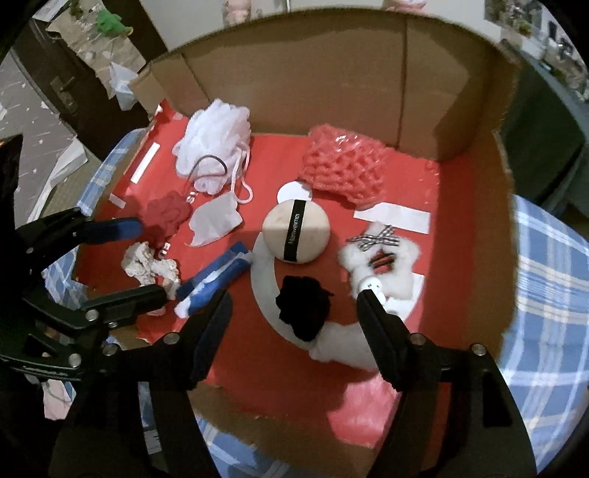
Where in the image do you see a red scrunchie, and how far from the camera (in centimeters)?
(165, 213), 20.1 centimeters

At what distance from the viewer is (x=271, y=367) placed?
146mm

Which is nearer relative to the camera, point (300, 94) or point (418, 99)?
point (418, 99)

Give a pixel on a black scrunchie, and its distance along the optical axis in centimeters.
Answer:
[302,309], 13.0 centimeters

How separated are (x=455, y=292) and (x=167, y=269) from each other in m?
0.233

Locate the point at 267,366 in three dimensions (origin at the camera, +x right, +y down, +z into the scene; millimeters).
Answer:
(-19, 97, 147)

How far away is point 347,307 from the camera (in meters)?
0.154

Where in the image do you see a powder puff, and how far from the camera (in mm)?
[296, 234], 174 mm

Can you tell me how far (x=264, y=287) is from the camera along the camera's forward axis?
0.173 metres

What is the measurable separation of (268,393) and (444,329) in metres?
0.132

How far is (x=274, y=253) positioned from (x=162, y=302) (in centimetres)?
9.0

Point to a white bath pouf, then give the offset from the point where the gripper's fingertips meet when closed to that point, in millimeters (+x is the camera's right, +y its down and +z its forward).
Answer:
(213, 143), offset (-70, -116, 49)

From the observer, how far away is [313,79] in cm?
16.2

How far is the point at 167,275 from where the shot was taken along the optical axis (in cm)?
18.2

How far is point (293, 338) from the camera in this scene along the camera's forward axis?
0.500 feet

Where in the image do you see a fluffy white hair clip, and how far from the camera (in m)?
(382, 258), 0.152 m

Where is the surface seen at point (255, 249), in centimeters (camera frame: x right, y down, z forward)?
(-3.1, 1.3, 18.7)

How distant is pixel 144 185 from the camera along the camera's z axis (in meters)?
0.233

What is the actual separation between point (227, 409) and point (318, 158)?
193mm

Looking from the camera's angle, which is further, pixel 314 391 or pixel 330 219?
pixel 330 219

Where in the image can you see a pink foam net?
(343,166)

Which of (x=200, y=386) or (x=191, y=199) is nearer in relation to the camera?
(x=200, y=386)

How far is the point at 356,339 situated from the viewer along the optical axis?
0.123 metres
